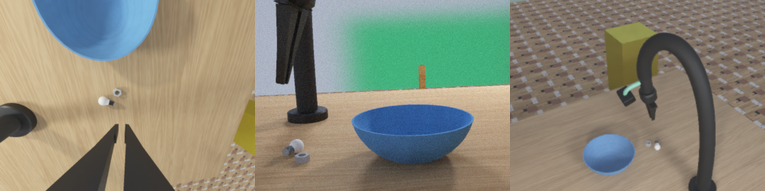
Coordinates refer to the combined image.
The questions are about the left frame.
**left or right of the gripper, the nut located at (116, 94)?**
left

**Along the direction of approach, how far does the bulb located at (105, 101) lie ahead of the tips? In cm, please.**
9.5 cm ahead.

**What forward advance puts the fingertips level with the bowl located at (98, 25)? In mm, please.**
Approx. 76 mm.

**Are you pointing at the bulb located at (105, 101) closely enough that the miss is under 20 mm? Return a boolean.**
false

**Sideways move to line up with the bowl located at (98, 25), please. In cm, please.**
That's 5.1 cm to the left.

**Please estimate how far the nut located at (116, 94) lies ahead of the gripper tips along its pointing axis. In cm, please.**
10.8 cm in the pointing direction.

